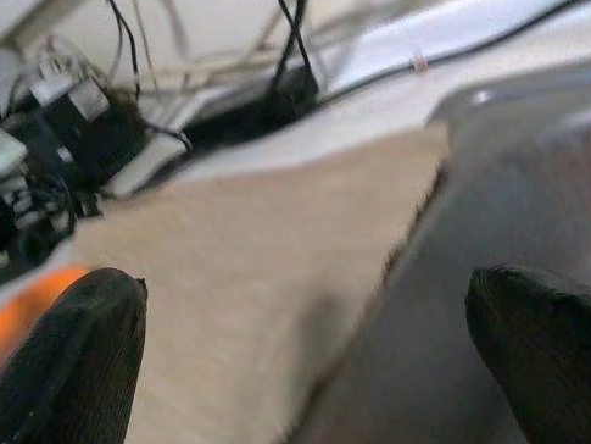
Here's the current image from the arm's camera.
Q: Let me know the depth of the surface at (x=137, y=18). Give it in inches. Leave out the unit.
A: 20.0
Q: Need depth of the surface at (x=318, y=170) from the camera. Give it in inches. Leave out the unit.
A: 12.2
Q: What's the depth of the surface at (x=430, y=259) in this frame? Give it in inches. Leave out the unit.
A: 9.3
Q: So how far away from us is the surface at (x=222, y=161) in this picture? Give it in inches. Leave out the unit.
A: 17.1
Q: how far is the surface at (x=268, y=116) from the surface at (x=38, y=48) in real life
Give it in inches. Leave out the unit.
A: 16.1
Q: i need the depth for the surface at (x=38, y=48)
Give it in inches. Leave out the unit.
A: 25.3
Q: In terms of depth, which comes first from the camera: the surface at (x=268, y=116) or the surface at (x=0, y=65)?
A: surface at (x=268, y=116)
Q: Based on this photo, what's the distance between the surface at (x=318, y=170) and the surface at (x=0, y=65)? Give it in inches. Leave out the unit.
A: 23.4
